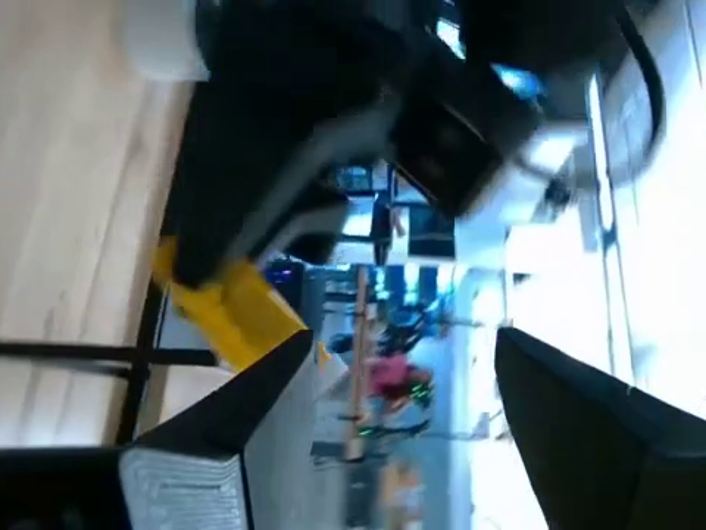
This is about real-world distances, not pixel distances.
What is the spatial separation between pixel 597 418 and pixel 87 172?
0.484m

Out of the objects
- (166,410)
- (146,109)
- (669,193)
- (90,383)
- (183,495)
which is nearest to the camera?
(183,495)

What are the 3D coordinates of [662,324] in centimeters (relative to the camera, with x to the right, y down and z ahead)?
(206.1, 39.6, 307.4)

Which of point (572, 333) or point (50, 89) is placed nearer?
point (50, 89)

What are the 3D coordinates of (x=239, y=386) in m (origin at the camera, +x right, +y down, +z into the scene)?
(-0.018, 0.019, 0.077)

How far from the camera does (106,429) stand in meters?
0.491

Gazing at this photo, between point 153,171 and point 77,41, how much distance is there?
0.161 m

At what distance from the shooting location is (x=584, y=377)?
0.252 ft

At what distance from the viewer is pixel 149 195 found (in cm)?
55.6

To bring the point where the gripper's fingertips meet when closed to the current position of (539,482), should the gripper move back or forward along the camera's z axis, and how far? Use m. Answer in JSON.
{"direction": "back", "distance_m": 0.025}

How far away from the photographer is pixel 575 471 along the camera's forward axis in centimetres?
7.2

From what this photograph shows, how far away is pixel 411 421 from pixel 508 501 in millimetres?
1005

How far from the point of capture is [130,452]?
37 mm

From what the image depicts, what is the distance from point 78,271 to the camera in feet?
1.444

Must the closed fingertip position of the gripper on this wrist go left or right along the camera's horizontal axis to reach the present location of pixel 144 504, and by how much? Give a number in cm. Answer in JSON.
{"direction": "left", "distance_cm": 3.1}

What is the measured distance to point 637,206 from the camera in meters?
3.423

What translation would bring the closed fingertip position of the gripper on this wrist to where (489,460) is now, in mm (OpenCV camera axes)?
(1125, 1610, 3817)

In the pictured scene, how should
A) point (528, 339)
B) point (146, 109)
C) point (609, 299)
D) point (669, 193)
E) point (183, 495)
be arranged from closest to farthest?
point (183, 495)
point (528, 339)
point (146, 109)
point (669, 193)
point (609, 299)

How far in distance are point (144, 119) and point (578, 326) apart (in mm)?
3779

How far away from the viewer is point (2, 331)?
0.359m

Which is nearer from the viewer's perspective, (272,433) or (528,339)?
(272,433)

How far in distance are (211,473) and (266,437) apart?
0.018 m

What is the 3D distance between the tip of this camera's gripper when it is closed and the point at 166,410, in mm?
258

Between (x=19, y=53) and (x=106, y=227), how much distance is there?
0.547 feet

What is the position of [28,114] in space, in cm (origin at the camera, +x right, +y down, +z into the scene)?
(-25.2, -11.8, 37.7)

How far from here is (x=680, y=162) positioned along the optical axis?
3162 millimetres
